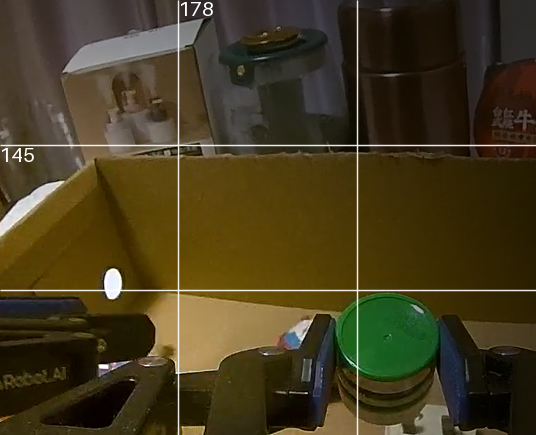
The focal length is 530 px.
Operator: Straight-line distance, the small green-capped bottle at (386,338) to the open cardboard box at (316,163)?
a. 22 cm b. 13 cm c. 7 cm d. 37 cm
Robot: a
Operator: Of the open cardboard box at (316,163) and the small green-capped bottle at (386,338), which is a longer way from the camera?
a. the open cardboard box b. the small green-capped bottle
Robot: a
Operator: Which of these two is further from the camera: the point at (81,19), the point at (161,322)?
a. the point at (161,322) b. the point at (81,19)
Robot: b
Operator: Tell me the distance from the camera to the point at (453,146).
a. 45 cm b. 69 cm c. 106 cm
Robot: a
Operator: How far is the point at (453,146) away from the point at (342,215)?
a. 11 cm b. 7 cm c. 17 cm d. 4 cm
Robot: c
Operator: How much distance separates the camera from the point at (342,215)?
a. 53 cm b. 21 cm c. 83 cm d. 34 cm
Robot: d
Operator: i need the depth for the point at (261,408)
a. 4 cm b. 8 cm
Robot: b
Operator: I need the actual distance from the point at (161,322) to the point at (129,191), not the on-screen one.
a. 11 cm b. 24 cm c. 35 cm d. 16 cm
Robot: a
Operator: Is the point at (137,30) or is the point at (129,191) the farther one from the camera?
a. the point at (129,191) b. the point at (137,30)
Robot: b
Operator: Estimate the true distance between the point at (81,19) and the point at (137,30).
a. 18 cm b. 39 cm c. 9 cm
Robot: a
